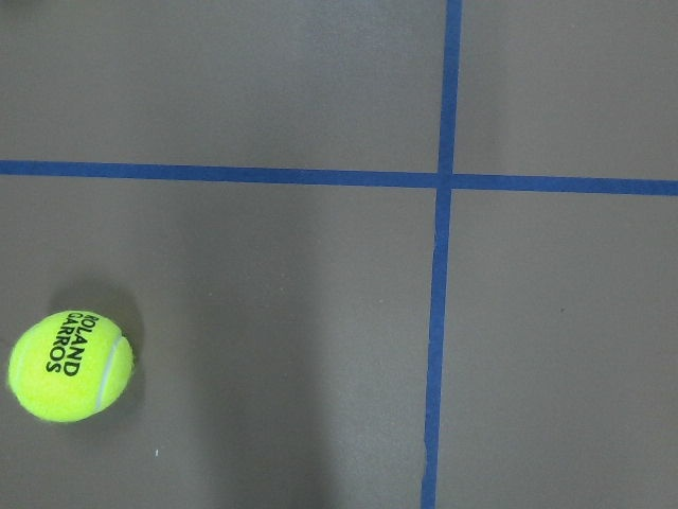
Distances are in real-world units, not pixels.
Judging from the image, how far is the spot at pixel (426, 316) from the spot at pixel (428, 70)? 16.4 centimeters.
Let me know the depth of the spot at pixel (538, 53). 31.9 centimeters.
what depth is the spot at pixel (588, 154) at 32.2 centimeters.
how far away is the spot at pixel (559, 370) from the camera in this shot 33.2 centimeters.
Is the camera more than 10 centimeters away from the spot at pixel (428, 70)? Yes.
Estimate the distance from the camera to the spot at pixel (221, 299). 33.9 centimeters.
How far away from the viewer does the spot at pixel (117, 390) sit? 30.5 centimeters.
Give me the direct distance from the spot at pixel (559, 370) to the spot at pixel (221, 299). 23.6 centimeters.
